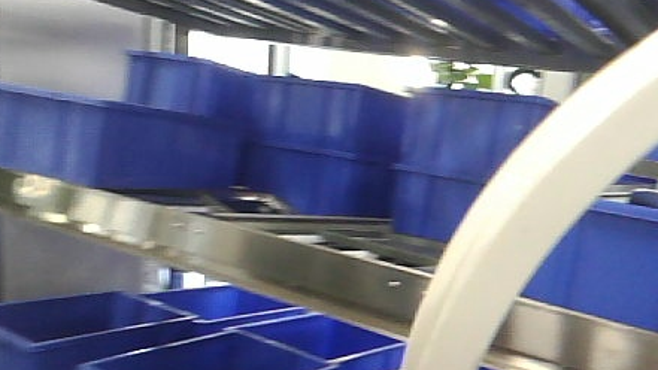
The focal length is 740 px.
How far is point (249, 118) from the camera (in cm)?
186.3
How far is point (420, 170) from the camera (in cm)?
160.0
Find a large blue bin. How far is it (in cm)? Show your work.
Location: (79, 140)
Endpoints: (98, 186), (112, 102)
Apparent span = √((112 − 98)² + (186 − 102)²) = 85 px
True span ≈ 17.0 cm
Depth = focal length × true span ÷ apparent span = 740 × 17.0 ÷ 85 = 148.0 cm
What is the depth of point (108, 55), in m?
2.15
